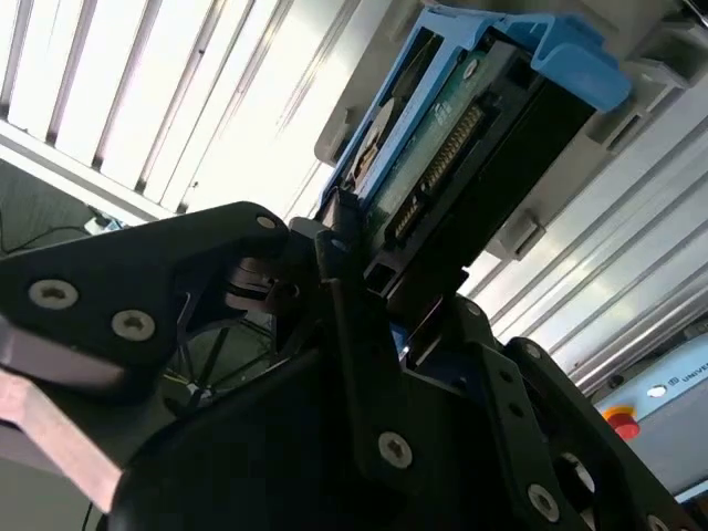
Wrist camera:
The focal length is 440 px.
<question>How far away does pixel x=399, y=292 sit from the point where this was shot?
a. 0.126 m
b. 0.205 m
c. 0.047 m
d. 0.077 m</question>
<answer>a</answer>
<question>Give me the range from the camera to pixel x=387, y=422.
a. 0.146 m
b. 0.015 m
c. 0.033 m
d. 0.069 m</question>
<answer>d</answer>
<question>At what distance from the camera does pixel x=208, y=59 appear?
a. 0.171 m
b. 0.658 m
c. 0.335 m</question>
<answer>c</answer>
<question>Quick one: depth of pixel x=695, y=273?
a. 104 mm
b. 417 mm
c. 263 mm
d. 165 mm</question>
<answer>b</answer>
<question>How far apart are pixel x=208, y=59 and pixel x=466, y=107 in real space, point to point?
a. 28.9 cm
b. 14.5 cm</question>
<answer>a</answer>
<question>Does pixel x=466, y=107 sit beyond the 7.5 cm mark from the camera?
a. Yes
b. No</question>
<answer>a</answer>
